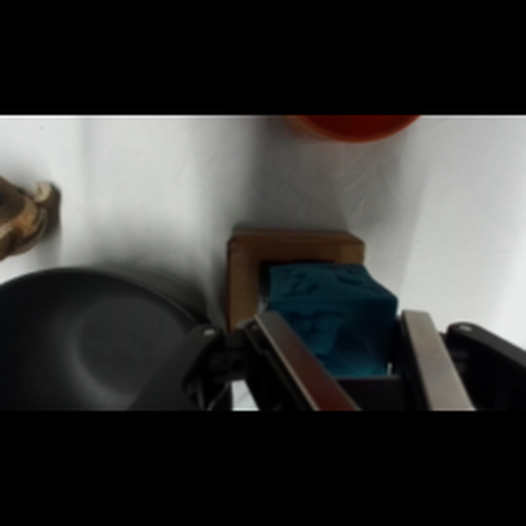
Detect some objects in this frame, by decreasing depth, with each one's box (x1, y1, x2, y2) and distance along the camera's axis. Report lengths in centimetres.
- brown wooden box: [228, 230, 366, 331], 17.9 cm
- brown toy animal: [0, 176, 56, 261], 17.7 cm

